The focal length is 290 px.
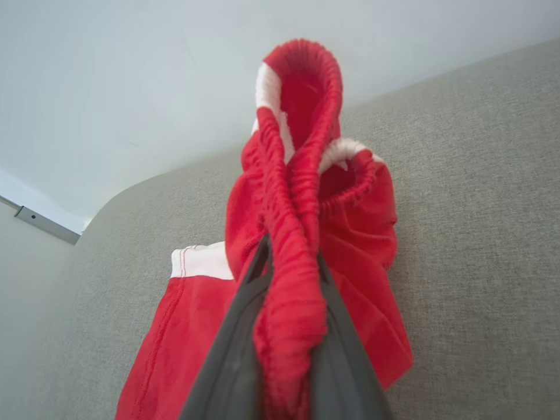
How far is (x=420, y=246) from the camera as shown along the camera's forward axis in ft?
0.520

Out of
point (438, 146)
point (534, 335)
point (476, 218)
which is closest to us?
point (534, 335)

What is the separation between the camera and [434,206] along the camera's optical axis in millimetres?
167

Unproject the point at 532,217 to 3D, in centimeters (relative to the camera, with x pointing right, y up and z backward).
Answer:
(13.2, -0.4, -14.0)

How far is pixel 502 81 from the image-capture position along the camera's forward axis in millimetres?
200

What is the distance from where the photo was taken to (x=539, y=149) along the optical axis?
0.516 ft

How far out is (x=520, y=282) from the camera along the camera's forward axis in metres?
0.128

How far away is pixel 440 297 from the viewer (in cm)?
14.1

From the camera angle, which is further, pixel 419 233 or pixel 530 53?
pixel 530 53

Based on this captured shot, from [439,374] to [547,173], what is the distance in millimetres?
125

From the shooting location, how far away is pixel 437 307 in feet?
0.456

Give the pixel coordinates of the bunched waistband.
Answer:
(297, 192)

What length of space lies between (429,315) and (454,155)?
106mm

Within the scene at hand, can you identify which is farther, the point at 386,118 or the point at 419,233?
the point at 386,118

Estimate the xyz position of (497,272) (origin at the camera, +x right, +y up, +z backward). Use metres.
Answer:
(0.108, -0.031, -0.134)

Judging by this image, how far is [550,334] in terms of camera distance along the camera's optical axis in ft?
0.372

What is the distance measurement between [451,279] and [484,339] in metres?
0.030

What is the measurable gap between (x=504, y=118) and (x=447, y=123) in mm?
35
